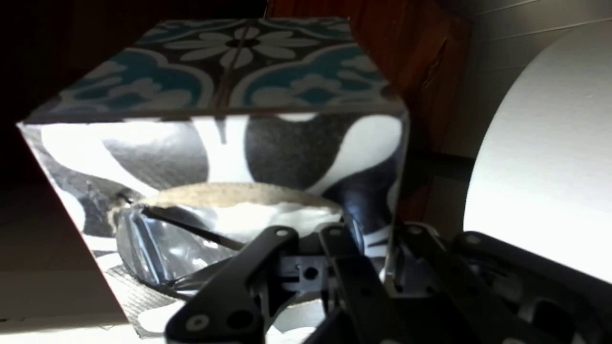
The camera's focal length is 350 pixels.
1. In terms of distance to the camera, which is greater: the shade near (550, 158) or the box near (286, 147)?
the shade
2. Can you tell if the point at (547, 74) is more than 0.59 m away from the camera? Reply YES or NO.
NO
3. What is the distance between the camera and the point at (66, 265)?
about 0.369 m
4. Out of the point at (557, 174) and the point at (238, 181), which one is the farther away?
the point at (557, 174)
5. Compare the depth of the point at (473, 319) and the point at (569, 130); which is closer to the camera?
the point at (473, 319)
